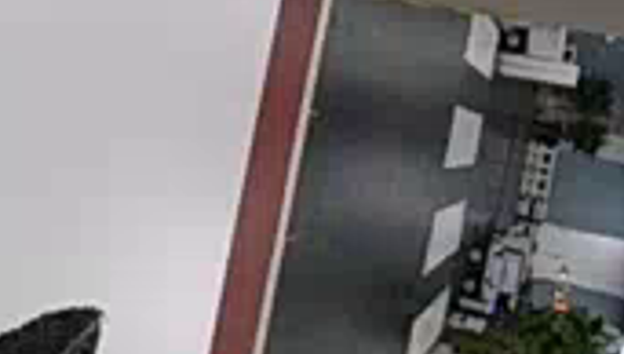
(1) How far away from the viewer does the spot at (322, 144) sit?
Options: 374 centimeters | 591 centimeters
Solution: 374 centimeters
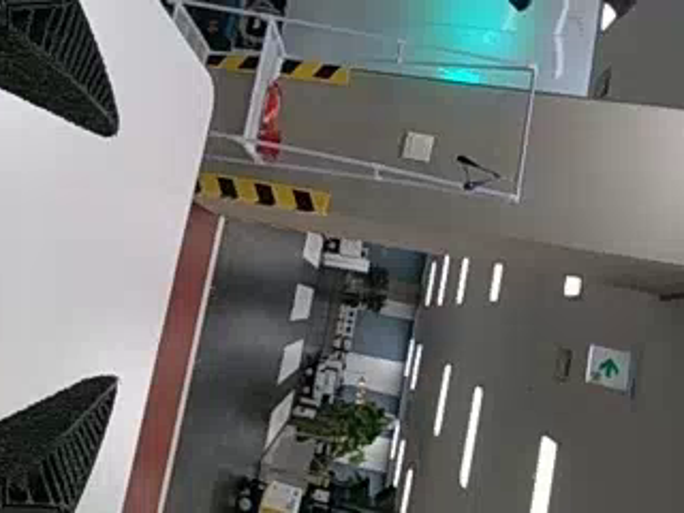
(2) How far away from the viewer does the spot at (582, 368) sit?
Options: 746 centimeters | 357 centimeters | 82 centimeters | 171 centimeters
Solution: 357 centimeters
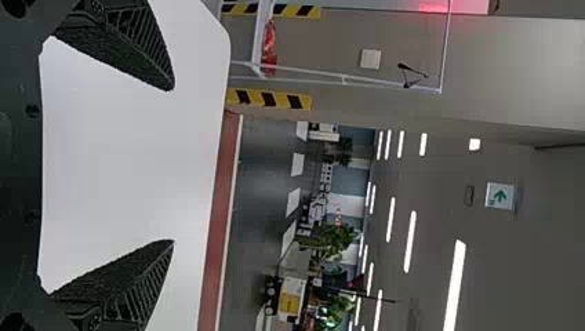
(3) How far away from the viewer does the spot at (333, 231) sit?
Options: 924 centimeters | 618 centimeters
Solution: 924 centimeters
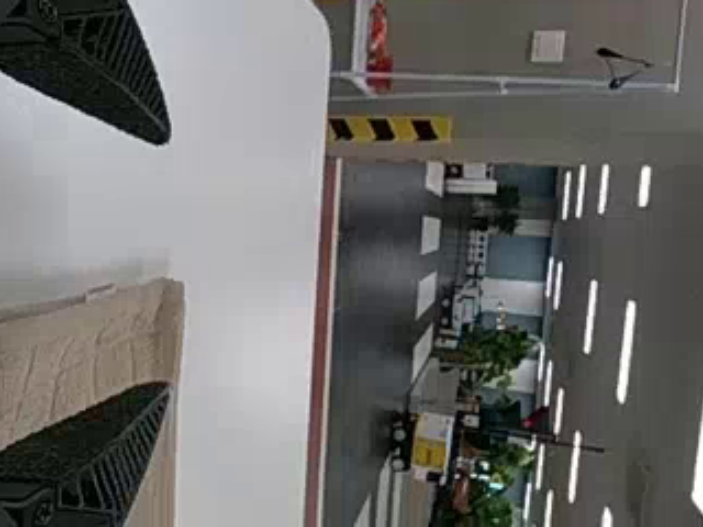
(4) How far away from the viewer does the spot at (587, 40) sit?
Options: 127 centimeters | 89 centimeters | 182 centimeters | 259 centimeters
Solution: 182 centimeters
